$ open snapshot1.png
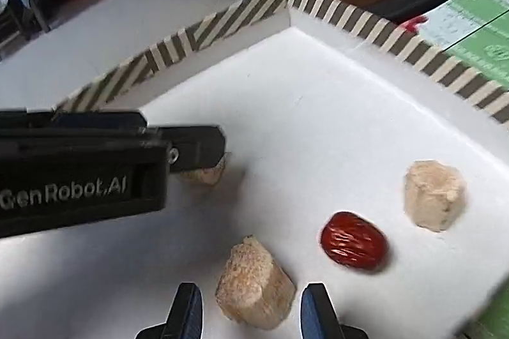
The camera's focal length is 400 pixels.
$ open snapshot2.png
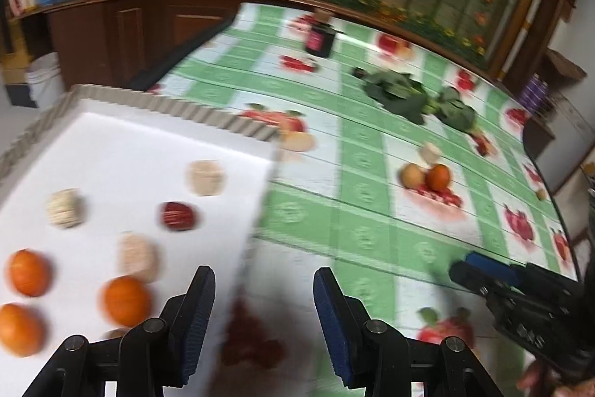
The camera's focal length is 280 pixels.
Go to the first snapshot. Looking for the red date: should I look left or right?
right
